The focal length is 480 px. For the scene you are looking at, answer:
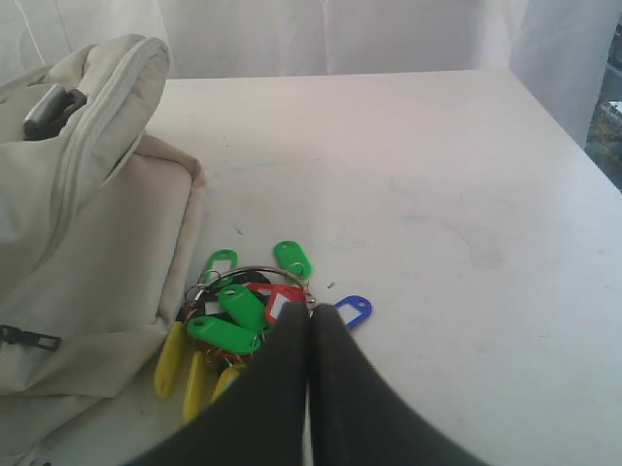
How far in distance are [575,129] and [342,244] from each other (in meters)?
0.632

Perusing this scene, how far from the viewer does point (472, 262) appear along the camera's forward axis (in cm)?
37.0

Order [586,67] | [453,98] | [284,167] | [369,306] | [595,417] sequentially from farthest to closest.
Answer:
[586,67]
[453,98]
[284,167]
[369,306]
[595,417]

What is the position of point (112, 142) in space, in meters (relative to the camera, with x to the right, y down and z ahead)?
(-0.104, -0.037, 0.255)

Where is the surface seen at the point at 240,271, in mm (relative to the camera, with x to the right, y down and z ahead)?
(-53, 45, 362)

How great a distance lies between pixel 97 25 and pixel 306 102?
1.244 feet

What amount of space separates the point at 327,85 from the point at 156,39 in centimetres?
37.6

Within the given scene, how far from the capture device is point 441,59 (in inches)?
29.88

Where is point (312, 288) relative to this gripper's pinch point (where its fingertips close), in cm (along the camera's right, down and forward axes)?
(0.2, 2.5, 23.5)

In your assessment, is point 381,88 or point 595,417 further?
point 381,88

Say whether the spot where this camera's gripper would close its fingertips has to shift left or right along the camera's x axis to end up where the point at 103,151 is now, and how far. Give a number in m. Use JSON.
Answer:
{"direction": "left", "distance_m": 0.104}

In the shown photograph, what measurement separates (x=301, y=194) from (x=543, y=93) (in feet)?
1.777

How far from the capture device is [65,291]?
0.290 m

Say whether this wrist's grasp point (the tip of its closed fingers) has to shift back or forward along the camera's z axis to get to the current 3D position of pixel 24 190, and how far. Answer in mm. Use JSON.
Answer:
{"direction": "forward", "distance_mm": 89}

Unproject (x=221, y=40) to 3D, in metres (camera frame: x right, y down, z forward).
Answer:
(-0.139, -0.269, 0.751)

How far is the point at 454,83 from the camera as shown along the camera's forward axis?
2.163 feet

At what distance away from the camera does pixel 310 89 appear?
0.667 m

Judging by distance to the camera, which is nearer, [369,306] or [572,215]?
[369,306]

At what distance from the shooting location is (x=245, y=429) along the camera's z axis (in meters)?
0.066

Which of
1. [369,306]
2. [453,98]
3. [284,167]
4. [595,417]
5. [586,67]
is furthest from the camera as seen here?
[586,67]

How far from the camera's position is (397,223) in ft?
1.357

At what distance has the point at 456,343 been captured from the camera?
12.21 inches

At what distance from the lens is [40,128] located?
25.7 cm

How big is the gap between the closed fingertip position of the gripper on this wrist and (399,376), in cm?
19.3

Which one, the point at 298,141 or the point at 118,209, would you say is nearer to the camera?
the point at 118,209

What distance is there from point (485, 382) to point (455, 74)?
1.666 feet

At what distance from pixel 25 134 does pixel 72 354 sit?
0.403ft
